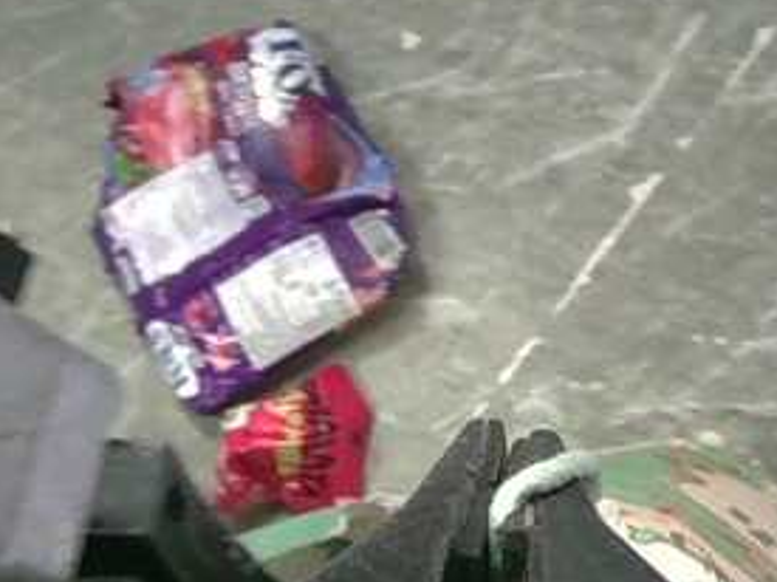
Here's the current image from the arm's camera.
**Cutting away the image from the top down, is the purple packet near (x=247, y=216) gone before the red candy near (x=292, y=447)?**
Yes.

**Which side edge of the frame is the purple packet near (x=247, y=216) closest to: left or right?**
Left.

